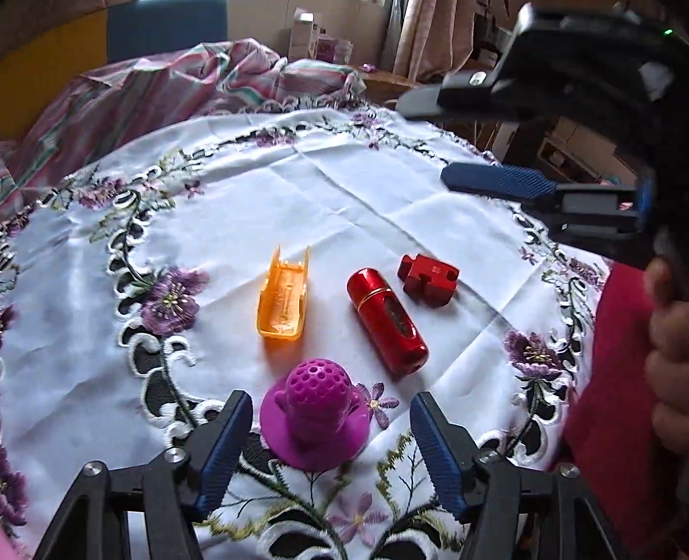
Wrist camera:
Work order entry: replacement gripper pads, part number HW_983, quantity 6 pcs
**Find the distance between the orange plastic clip at pixel (283, 298) and the camera.**
18.1 centimeters.

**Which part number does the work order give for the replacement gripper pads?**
The part number for the replacement gripper pads is HW_983.

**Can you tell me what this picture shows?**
A gripper with blue-padded jaws is held over a white cloth embroidered with flowers, on which a few small purple, red and orange objects are lying.

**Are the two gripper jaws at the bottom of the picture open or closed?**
Open

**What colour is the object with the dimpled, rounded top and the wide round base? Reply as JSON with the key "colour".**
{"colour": "purple"}

